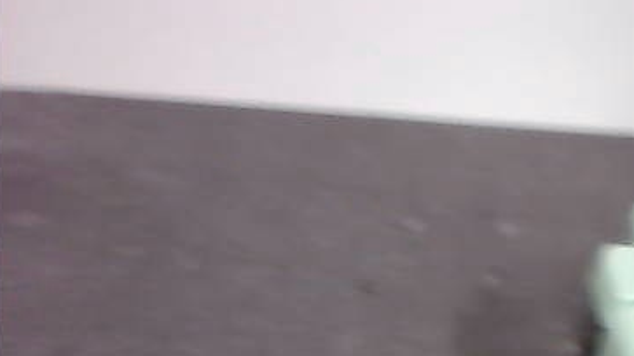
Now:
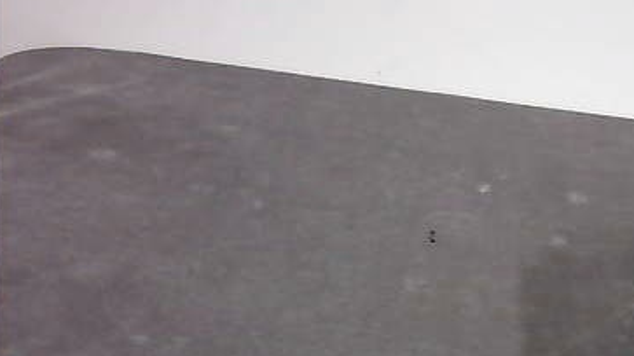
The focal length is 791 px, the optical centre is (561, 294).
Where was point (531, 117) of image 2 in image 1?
[462, 139]
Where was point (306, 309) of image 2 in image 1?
out of view
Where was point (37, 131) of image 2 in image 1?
out of view
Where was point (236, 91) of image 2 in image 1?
[160, 131]
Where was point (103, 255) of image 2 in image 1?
[36, 339]
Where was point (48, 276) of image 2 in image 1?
out of view
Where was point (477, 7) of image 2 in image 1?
[400, 32]
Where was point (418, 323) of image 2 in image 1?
out of view
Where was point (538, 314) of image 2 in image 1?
out of view
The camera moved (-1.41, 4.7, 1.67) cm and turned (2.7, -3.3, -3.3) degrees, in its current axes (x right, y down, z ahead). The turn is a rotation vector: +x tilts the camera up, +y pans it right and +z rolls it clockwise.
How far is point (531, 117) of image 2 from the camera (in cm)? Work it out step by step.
Same point in image 1: (462, 139)
Lens distortion: small
Without the rotation = (462, 139) rotated by (-2.7, 3.3, 3.3) degrees = (516, 174)
Shift in y = 174 - 117 = 57 px
Pixels from centre = 174 - 294 = -120 px
Depth = (focal length · move down - pixels from centre · move ahead) / shift = (791 · 4.7 - (-120) · 1.67) / 57 = (3717.7 - (-200.4)) / 57 = 3918.1 / 57 = 68.7 cm
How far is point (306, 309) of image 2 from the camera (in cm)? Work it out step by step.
Same point in image 1: out of view, so can't triangulate
Depth by eye ≈ 38.3 cm
